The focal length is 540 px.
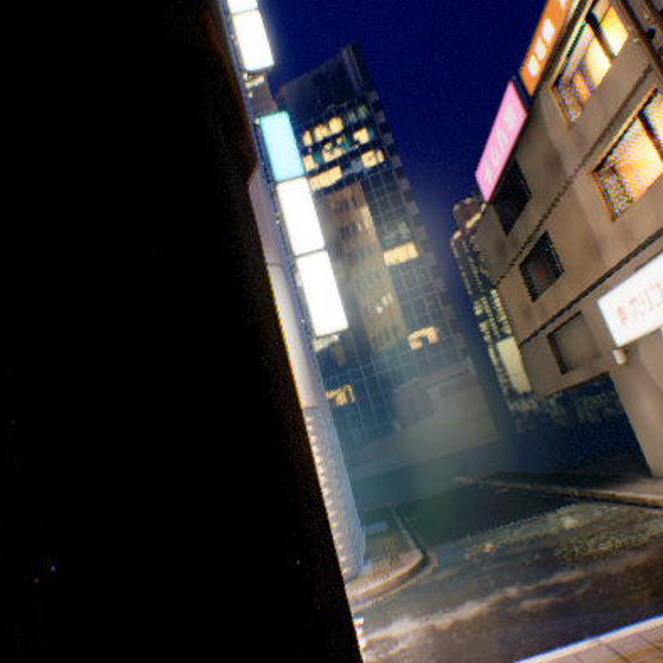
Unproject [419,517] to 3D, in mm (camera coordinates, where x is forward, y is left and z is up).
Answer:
(25328, -4111, -8373)

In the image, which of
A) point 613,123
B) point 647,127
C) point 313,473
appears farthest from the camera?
point 613,123

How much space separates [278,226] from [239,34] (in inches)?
404

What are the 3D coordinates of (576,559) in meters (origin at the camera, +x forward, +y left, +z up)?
(10.70, -4.79, -4.38)

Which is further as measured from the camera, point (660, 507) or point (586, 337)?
point (586, 337)

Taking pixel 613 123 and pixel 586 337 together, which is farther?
pixel 586 337

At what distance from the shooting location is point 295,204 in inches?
870

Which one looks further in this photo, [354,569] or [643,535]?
[354,569]

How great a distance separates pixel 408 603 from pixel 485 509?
11.3 meters

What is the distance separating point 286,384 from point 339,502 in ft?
42.1

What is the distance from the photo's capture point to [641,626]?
6334mm

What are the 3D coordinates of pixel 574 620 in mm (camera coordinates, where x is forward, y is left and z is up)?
(7760, -3415, -3985)

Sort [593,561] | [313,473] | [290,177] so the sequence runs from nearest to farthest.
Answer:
[313,473] < [593,561] < [290,177]

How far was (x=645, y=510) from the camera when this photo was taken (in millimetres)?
12919

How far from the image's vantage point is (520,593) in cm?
970

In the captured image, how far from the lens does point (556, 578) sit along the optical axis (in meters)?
9.93

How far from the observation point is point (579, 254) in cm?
1634

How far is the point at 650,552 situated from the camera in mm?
9678

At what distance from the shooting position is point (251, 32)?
24342 millimetres

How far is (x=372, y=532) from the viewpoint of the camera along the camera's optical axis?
23042 mm

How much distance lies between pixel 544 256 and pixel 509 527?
10.3 m

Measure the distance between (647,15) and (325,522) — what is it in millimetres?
11915

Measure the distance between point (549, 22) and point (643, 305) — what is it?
8025 mm
